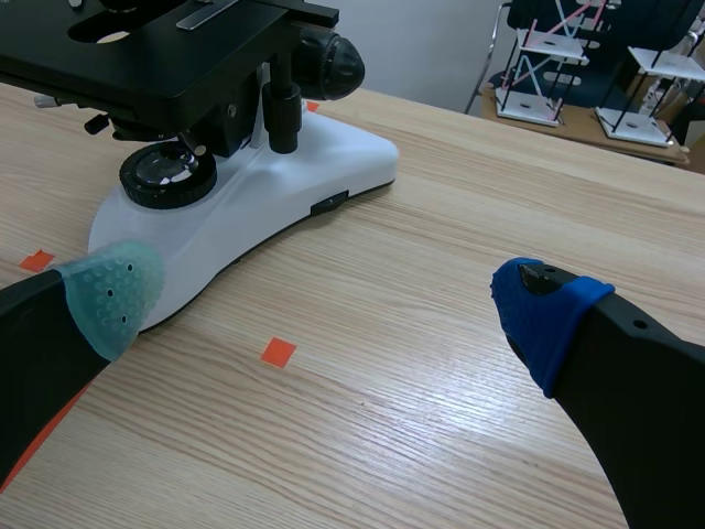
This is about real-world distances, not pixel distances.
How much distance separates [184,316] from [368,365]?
0.143 meters

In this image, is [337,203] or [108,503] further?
[337,203]

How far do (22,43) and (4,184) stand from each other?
27.3 cm

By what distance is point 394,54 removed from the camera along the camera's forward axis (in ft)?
4.474

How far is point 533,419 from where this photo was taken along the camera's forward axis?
0.298 metres

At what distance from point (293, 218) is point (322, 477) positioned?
0.678ft

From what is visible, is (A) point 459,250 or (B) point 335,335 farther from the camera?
(A) point 459,250

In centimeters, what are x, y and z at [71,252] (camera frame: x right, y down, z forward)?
(-23.9, -0.8, 35.4)

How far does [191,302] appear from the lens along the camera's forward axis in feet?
1.094

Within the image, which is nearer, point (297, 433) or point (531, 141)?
point (297, 433)

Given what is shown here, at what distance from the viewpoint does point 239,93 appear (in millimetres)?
308

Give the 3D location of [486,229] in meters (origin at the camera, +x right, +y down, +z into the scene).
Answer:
(0.123, -0.031, 0.418)

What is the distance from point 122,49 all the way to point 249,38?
61 mm

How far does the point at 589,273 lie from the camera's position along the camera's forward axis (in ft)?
1.286

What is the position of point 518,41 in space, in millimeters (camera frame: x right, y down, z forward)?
(399, -555, 1072)

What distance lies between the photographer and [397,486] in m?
0.263

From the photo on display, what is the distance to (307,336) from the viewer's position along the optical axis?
324 mm

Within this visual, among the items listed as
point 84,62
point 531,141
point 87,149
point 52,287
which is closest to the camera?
point 52,287

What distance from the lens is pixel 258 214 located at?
33.7 cm

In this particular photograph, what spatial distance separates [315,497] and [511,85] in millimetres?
1143

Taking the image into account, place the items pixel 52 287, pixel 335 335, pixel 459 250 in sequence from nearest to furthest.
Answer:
pixel 52 287
pixel 335 335
pixel 459 250

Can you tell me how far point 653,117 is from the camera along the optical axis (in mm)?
1174

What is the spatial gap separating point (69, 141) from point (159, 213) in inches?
9.75
